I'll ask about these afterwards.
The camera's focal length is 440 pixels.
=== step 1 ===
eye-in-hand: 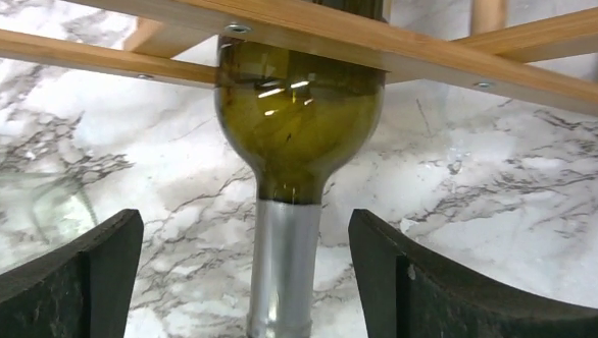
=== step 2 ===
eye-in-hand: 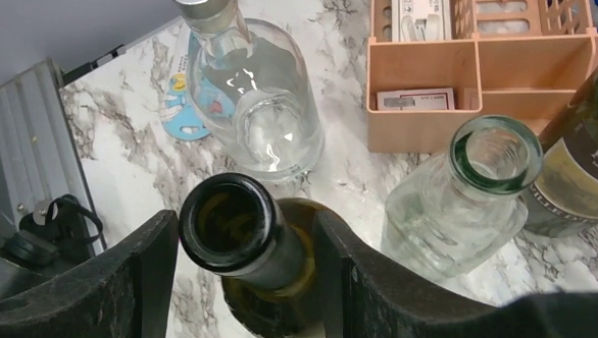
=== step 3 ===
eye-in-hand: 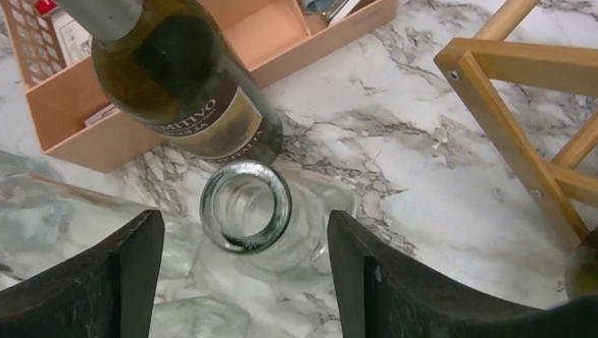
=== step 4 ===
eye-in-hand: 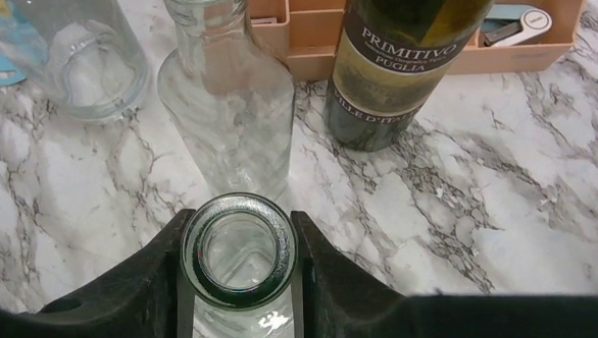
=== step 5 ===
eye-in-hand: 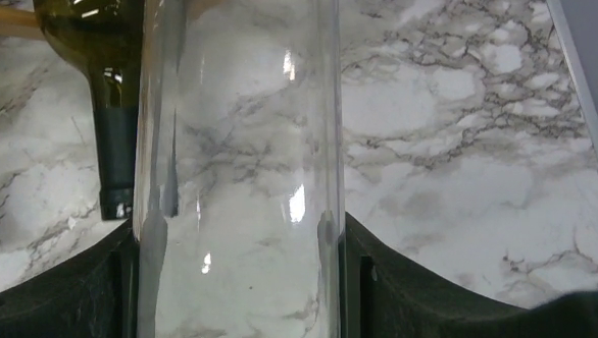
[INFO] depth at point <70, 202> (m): 0.294
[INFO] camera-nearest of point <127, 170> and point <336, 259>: point <336, 259>
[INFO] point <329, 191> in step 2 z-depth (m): 0.425
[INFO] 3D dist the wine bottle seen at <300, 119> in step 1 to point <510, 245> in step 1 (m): 0.154
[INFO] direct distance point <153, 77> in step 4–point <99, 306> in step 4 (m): 0.370
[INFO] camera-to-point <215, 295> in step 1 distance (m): 0.291
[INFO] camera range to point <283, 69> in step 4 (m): 0.202
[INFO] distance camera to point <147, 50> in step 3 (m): 0.205
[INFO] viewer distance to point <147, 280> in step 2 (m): 0.105
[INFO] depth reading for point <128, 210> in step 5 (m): 0.216
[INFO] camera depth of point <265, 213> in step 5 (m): 0.116
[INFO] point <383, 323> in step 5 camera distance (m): 0.081
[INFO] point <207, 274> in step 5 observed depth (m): 0.110
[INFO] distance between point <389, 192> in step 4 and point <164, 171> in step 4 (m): 0.194
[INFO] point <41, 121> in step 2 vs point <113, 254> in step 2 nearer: point <113, 254> in step 2
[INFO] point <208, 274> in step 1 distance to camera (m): 0.292
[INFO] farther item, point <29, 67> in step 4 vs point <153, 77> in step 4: point <153, 77> in step 4
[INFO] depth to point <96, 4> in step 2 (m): 0.493
